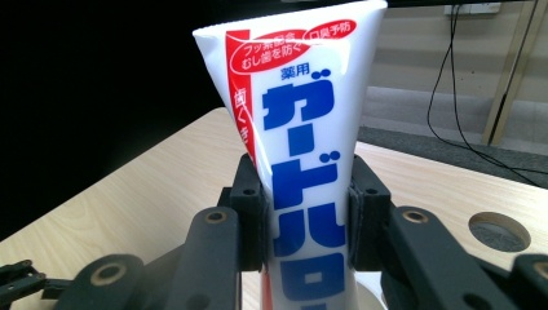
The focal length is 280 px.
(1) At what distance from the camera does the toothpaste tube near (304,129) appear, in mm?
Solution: 78 mm.
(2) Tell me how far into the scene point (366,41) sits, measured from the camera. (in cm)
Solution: 7.4 cm.
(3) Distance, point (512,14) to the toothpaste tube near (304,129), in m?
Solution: 1.330 m.
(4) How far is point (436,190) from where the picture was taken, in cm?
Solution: 34.0 cm.
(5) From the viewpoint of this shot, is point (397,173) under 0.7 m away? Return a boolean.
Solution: True
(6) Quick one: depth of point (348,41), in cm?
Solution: 7.3 cm.
